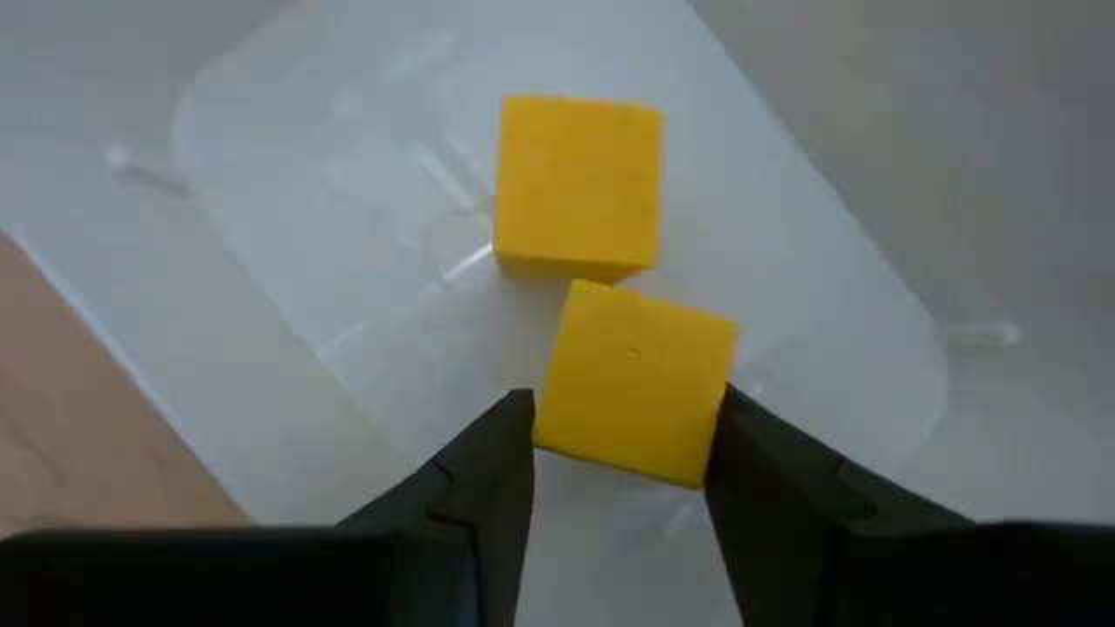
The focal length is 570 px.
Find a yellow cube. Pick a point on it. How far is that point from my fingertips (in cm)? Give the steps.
Where the fingertips would meet: at (617, 411), depth ≈ 10.9 cm
Yellow cube: at (635, 378), depth ≈ 9.4 cm
Ahead = object depth − fingertip depth = 9.4 − 10.9 = -1.5 cm
Right of the fingertips ≈ 0.1 cm
Down from the fingertips ≈ -0.8 cm
Distance = √(ahead² + right² + down²) = √((-1.5)² + 0.1² + (-0.8)²) = 1.7 cm
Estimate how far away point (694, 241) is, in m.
0.14
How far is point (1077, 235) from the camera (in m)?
0.13
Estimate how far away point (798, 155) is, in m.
0.14
